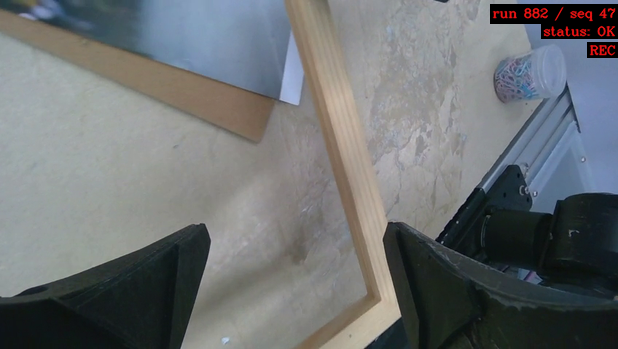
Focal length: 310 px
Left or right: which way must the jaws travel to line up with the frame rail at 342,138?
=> right
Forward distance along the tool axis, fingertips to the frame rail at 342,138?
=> 0.052 m
